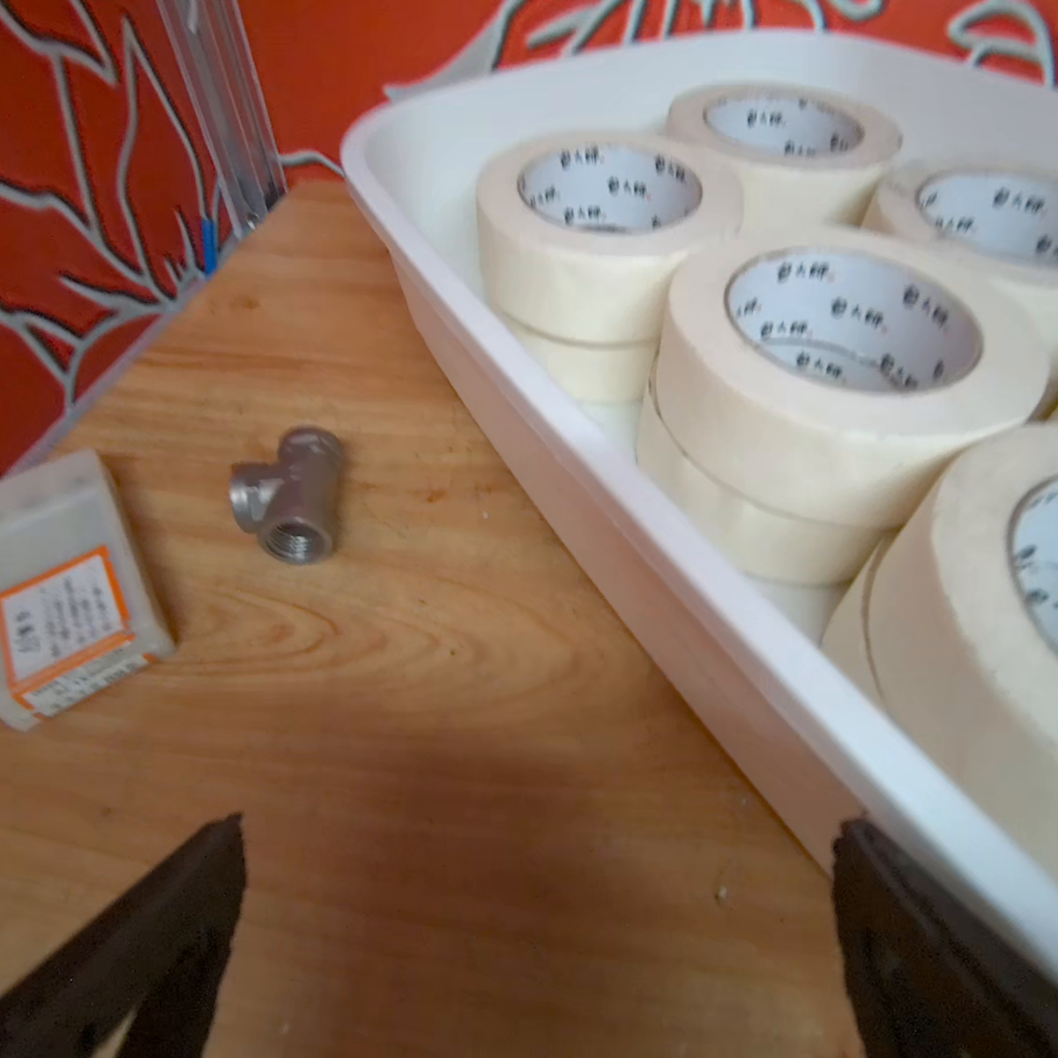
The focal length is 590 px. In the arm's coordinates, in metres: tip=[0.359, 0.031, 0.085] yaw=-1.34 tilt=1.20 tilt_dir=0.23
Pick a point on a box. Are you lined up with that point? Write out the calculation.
Box: pixel (590, 459)
Where the gripper would land if lowered vertically: (529, 934)
Gap right in the picture ≈ 0.015 m
Gap up in the picture ≈ 0.071 m
Picture right, in the arm's axes = (cos(yaw), sin(yaw)) = (cos(-1.34), sin(-1.34)) = (0.229, -0.973)
Picture up, in the arm's axes = (-sin(yaw), cos(yaw)) = (0.973, 0.229)
Move = gap right * picture right + gap up * picture up = 0.015 * (0.229, -0.973) + 0.071 * (0.973, 0.229) = (0.073, 0.002) m
Goal = tip + move = (0.359, 0.031) + (0.073, 0.002) = (0.432, 0.033) m
Length of the move = sqrt(0.073^2 + 0.002^2) = 0.073 m
Lined up (within 0.02 m)? 0.073 >= 0.02, so no
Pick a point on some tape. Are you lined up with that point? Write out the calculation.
Tape: pixel (817, 449)
Where the gripper would land if lowered vertically: (529, 934)
Gap right in the picture ≈ 0.084 m
Gap up in the picture ≈ 0.100 m
Picture right, in the arm's axes = (cos(yaw), sin(yaw)) = (cos(-1.34), sin(-1.34)) = (0.229, -0.973)
Picture up, in the arm's axes = (-sin(yaw), cos(yaw)) = (0.973, 0.229)
Move = gap right * picture right + gap up * picture up = 0.084 * (0.229, -0.973) + 0.100 * (0.973, 0.229) = (0.117, -0.059) m
Goal = tip + move = (0.359, 0.031) + (0.117, -0.059) = (0.476, -0.028) m
Length of the move = sqrt(0.117^2 + (-0.059)^2) = 0.131 m
Lined up (within 0.02 m)? 0.131 >= 0.02, so no
